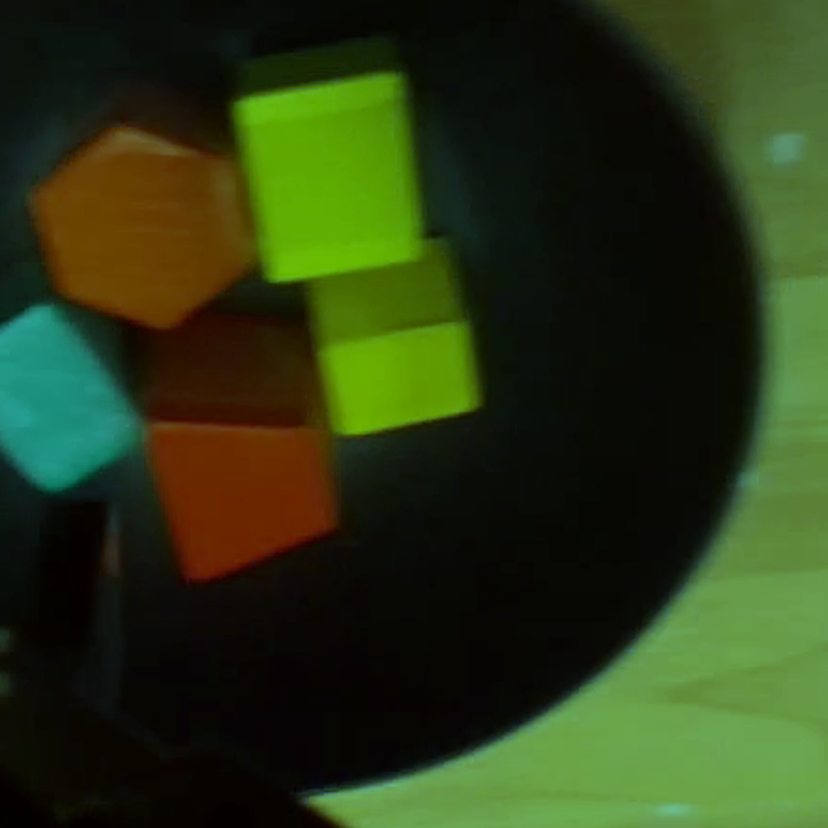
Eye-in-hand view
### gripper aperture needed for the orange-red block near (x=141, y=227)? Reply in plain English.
About 4.0 centimetres.

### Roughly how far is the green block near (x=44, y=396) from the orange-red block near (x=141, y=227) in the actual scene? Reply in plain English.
Just about 3.8 centimetres.

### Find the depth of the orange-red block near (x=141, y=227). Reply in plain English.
It's roughly 24.3 centimetres from the lens.

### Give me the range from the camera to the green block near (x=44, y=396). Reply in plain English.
Roughly 25.6 centimetres from the viewpoint.

